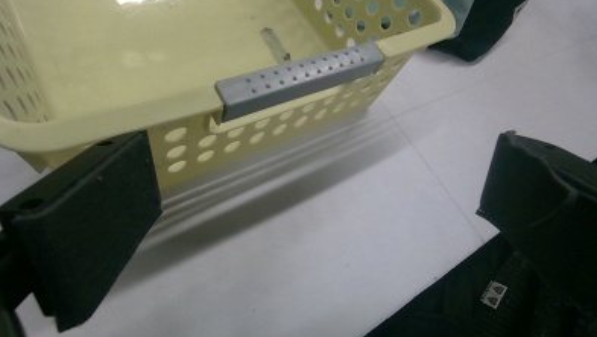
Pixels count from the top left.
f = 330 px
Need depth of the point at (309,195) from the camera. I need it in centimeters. It's about 19.8 cm away.
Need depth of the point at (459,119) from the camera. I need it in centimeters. It's about 26.7 cm away.
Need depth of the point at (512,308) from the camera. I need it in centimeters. It's about 19.6 cm away.
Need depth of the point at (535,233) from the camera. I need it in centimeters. It's about 7.3 cm away.
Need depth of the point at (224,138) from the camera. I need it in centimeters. It's about 16.2 cm away.
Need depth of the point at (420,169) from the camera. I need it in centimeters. It's about 23.0 cm away.
